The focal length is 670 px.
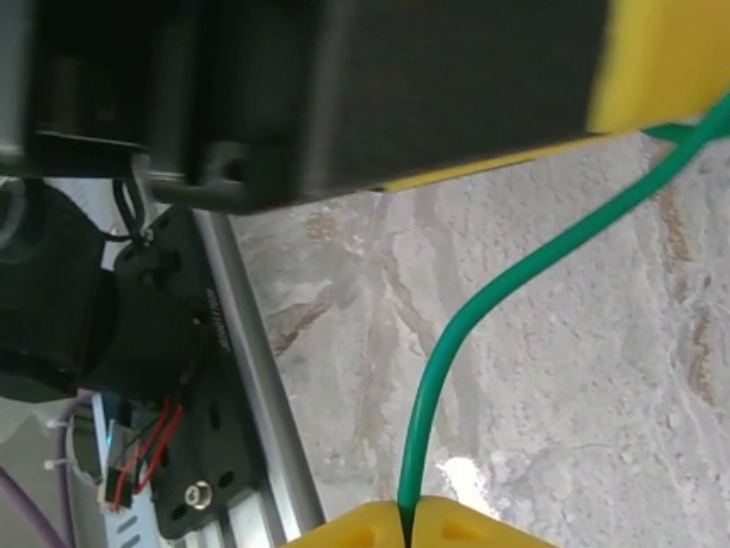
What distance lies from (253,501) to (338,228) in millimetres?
145

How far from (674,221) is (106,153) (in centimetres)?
22.3

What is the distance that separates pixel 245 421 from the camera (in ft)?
1.109

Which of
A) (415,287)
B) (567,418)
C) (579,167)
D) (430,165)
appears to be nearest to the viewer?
(430,165)

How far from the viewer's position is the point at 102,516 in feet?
1.279

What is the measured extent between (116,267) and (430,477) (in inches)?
10.44

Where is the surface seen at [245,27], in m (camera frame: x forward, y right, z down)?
(0.085, -0.015, -0.031)

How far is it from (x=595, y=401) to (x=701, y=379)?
0.128ft

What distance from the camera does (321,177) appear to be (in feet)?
0.257

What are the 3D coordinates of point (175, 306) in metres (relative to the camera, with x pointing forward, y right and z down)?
(0.359, -0.101, 0.017)

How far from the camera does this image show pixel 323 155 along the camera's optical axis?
0.255 ft

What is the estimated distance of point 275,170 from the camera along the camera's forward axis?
0.276 feet

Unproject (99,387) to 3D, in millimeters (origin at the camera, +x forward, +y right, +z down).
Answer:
(332, -130, 56)

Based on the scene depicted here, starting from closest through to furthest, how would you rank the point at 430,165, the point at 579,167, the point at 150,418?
the point at 430,165 < the point at 579,167 < the point at 150,418

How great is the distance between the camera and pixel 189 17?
0.081 metres

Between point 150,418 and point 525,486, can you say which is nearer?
point 525,486

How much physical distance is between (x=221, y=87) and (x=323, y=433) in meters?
0.250

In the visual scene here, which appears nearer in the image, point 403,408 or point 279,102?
point 279,102

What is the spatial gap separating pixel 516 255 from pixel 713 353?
0.089 metres

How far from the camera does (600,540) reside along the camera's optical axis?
229 mm

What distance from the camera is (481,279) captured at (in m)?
0.293

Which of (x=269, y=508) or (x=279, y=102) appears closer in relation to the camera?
(x=279, y=102)

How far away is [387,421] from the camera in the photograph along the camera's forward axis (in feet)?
0.973
